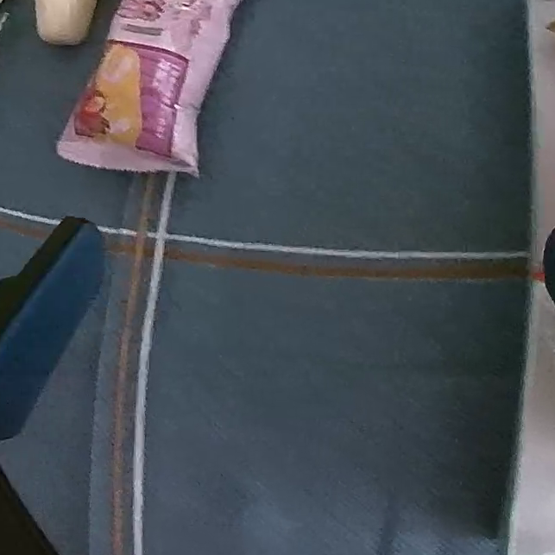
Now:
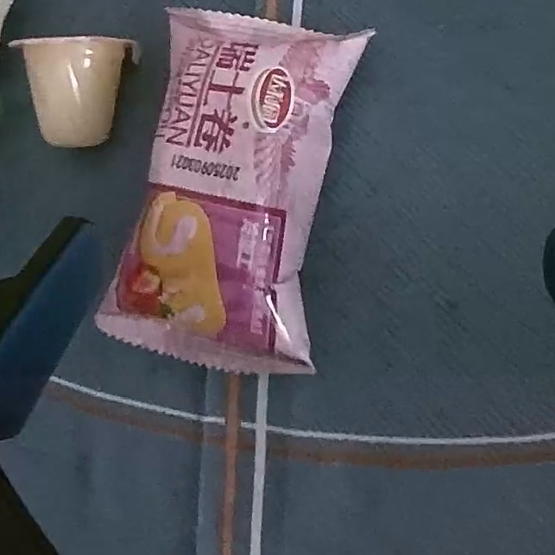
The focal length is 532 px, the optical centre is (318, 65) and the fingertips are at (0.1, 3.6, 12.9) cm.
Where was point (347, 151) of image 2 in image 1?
[239, 43]
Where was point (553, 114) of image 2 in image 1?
[388, 21]
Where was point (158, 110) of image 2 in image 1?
[119, 3]
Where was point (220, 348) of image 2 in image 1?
[136, 155]
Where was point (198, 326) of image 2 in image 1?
[124, 136]
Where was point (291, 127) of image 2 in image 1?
[198, 10]
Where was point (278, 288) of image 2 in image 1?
[178, 109]
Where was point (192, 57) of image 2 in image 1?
out of view
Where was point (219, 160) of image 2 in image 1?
[151, 25]
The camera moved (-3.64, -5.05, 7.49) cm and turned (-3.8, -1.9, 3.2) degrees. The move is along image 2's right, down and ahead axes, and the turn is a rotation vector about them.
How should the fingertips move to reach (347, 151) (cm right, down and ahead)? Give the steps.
Match in image 1: (239, 43)
Lens distortion: small
Without the rotation = (239, 43) rotated by (3.8, 1.9, -3.2) degrees = (255, 12)
Shift in y = 12 - 151 = -139 px
Pixels from centre = 12 - 65 = -53 px
Depth = (focal length × move down - pixels from centre × move ahead) / shift = (532 × (-5.05) - (-53) × 7.49) / (-139) = (-2686.6 - (-396.97)) / (-139) = -2289.63 / (-139) = 16.5 cm
Right of the camera = (x - centre x) × depth / focal length = (347 - 318) × 16.5 / 532 = 0.9 cm
Down from the camera = (y - centre y) × depth / focal length = (151 - 65) × 16.5 / 532 = 2.7 cm
From the fingertips = (right, down, depth) - fingertips = (0.9, 2.7, 16.5) - (0.1, 3.6, 12.9) = (0.8, -0.9, 3.6) cm
Between the fingers? no
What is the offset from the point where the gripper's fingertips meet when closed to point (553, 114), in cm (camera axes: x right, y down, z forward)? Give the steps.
Match in image 1: (388, 21)
Lens distortion: too large to triangulate
Estimated depth ≈ 15.2 cm
Right of the camera ≈ 7.2 cm
Down from the camera ≈ 1.5 cm
From the fingertips = (right, down, depth) - fingertips = (7.2, 1.5, 15.2) - (0.1, 3.6, 12.9) = (7.1, -2.1, 2.3) cm
Between the fingers? no
